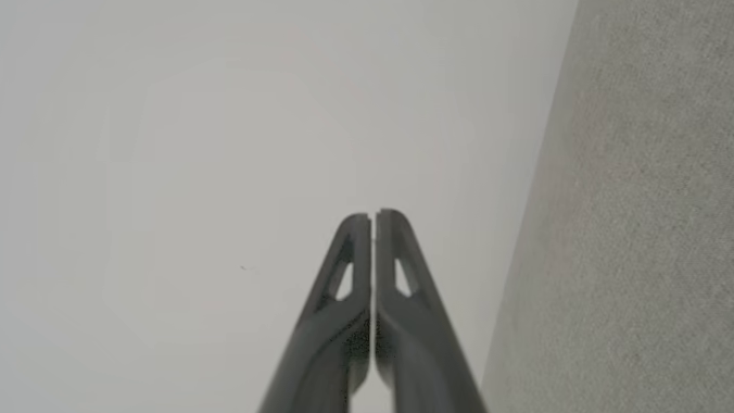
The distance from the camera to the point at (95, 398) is 77.0 centimeters.
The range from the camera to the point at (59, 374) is 74.2 centimeters.
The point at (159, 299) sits 68.2 centimeters from the camera.
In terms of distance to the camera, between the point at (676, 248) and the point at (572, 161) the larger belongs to the point at (572, 161).
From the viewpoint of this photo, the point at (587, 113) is 33.5 centimeters away.
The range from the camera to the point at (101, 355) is 73.2 centimeters.
